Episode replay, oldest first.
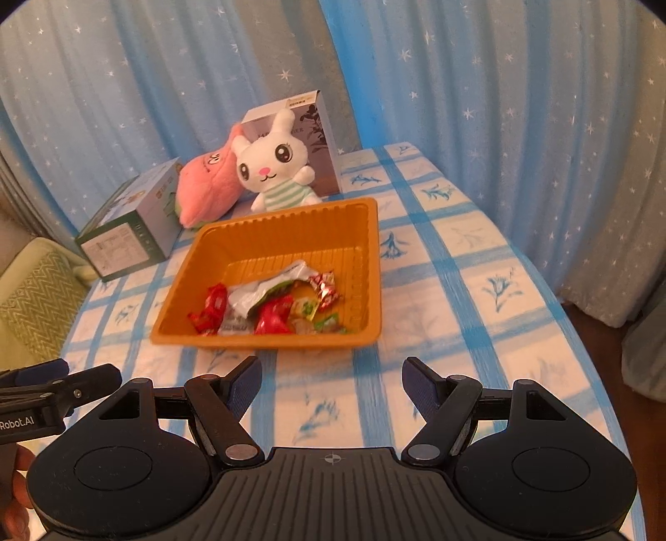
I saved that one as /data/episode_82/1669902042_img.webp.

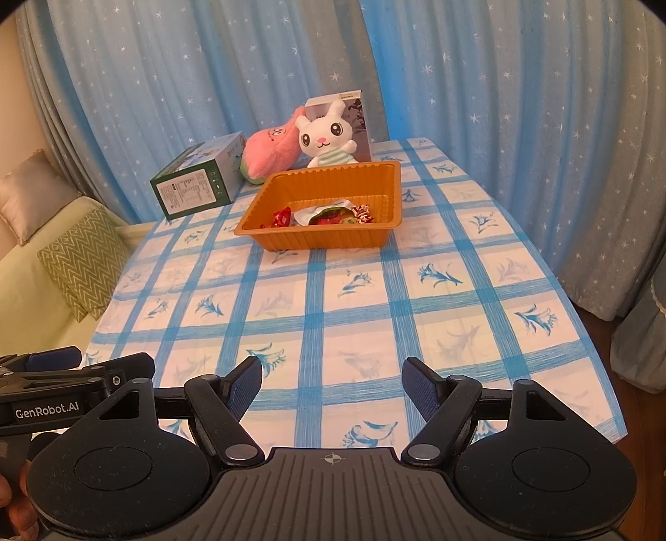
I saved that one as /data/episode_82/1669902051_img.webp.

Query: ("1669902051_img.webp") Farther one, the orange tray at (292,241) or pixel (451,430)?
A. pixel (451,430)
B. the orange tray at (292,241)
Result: B
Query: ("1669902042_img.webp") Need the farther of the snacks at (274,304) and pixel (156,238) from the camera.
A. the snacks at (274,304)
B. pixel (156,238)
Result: B
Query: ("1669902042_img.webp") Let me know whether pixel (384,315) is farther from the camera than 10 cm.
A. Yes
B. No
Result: A
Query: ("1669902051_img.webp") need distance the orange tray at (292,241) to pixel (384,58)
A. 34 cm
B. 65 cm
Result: B
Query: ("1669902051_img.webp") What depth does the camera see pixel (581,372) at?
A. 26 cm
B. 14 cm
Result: A
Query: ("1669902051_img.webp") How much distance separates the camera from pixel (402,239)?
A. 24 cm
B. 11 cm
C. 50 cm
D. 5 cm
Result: C
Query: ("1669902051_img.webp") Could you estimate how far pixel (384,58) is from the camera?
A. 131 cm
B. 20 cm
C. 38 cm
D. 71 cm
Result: D
